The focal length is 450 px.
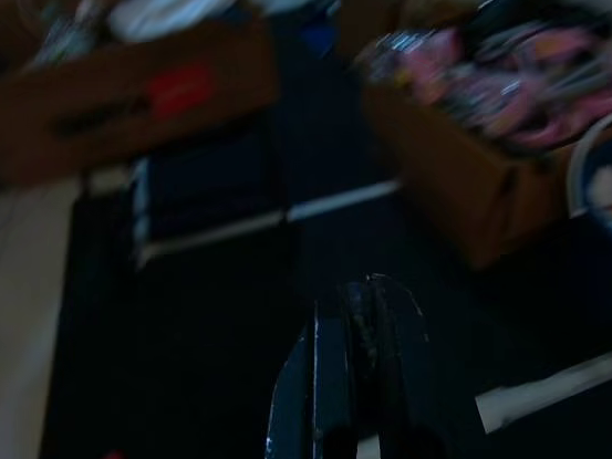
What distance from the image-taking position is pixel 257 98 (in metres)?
0.81

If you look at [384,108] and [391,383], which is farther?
[384,108]

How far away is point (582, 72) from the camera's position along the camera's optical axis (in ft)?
2.57

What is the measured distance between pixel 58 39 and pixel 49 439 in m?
0.74

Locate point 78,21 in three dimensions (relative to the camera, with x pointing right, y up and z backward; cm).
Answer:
(-37.7, 34.5, -76.0)

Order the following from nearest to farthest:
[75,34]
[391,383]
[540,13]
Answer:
[391,383], [75,34], [540,13]

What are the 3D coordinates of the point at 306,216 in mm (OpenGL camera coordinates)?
(1, 35, -1155)

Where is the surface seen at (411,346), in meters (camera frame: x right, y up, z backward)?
(0.017, -0.019, -0.073)

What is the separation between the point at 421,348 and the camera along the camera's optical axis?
0.238 feet

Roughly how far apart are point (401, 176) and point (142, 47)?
640mm

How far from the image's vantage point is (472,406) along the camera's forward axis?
0.07 m

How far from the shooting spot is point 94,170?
0.77 m

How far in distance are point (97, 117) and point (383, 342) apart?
73.8 cm

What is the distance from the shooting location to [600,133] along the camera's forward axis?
74.3 centimetres

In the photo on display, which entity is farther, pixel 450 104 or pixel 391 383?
pixel 450 104

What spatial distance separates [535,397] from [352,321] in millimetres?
866

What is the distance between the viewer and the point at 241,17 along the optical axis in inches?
27.23

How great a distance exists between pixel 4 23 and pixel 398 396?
103.6cm

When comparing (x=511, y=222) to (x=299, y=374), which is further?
(x=511, y=222)

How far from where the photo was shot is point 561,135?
2.551 ft

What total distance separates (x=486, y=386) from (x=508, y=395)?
0.04 m

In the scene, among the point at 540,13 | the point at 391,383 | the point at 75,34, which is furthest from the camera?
the point at 540,13

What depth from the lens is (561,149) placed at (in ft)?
2.45
